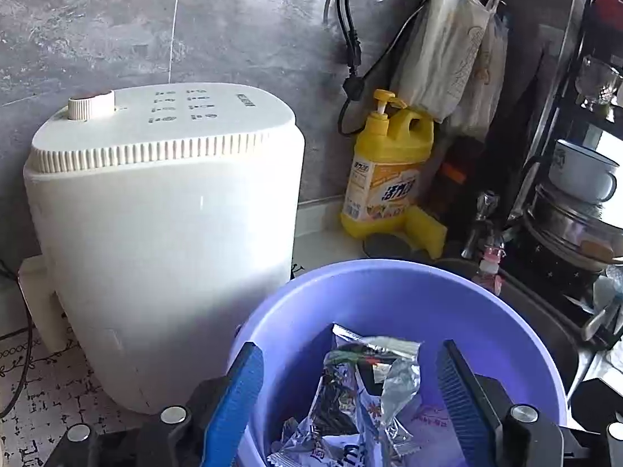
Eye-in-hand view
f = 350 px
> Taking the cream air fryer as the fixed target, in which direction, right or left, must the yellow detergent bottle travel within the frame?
Left.
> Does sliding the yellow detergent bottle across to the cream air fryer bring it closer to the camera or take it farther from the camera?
Closer.
